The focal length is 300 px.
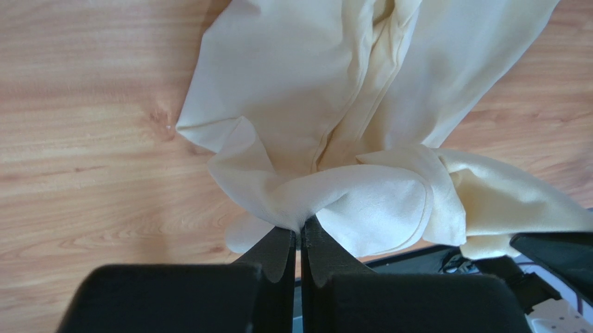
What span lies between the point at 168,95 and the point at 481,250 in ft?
0.74

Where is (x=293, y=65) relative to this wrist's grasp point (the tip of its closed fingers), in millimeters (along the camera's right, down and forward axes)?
(-4, -86, 45)

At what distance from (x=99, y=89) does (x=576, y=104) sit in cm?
45.3

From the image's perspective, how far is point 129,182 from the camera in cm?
22.7

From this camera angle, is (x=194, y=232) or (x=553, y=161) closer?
(x=194, y=232)

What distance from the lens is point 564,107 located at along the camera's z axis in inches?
12.92

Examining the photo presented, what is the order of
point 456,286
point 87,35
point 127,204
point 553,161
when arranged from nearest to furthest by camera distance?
1. point 456,286
2. point 87,35
3. point 127,204
4. point 553,161

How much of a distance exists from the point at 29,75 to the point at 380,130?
0.758 feet

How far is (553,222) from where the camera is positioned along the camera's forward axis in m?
0.16

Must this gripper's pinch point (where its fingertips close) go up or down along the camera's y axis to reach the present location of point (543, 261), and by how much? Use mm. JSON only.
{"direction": "down", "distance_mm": 33}

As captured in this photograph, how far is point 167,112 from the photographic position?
196 mm

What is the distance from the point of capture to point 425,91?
0.24 meters

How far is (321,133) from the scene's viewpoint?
23.7 centimetres

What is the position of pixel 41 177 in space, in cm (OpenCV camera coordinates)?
(-17.6, 0.5, 20.2)

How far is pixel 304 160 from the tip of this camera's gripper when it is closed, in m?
0.10

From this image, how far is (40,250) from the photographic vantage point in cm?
24.9

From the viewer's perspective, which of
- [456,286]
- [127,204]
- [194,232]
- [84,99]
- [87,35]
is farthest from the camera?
[194,232]

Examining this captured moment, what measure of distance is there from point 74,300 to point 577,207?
0.22 metres

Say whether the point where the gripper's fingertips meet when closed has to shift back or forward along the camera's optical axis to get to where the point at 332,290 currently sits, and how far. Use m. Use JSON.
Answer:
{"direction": "back", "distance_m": 0.114}

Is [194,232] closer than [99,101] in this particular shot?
No

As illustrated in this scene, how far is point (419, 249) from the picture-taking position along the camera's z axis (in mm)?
508

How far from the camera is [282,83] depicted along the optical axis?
20.1cm

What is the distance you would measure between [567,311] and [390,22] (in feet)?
1.62

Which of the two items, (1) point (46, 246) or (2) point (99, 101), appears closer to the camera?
(2) point (99, 101)

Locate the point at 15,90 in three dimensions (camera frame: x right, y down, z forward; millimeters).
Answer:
(-154, -43, 161)

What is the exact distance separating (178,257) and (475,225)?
275 millimetres

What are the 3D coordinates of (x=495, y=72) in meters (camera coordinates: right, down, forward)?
(0.158, -0.079, 0.242)
